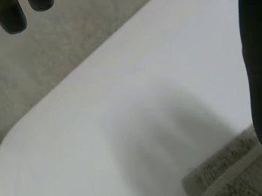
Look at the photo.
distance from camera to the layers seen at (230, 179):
21 centimetres
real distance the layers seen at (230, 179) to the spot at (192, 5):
32 centimetres
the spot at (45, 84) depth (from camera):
61 centimetres
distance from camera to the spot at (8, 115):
61 centimetres
